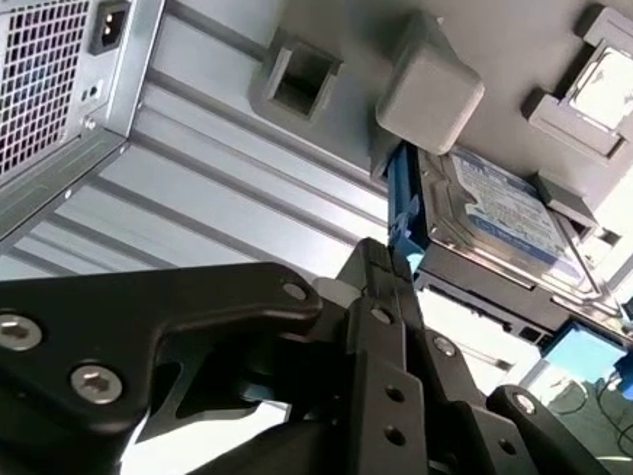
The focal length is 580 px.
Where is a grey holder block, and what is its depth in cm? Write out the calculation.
Location: (433, 93)
Opposite edges: (405, 140), (451, 49)
Size in pixels = sqrt((451 - 405)^2 + (140 - 49)^2) = 102 px
Real size: about 3.3 cm
Depth = focal length * real size / size in pixels = 580 * 3.3 / 102 = 18.8 cm
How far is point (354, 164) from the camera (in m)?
0.352
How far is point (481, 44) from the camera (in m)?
0.309
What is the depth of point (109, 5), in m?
0.271
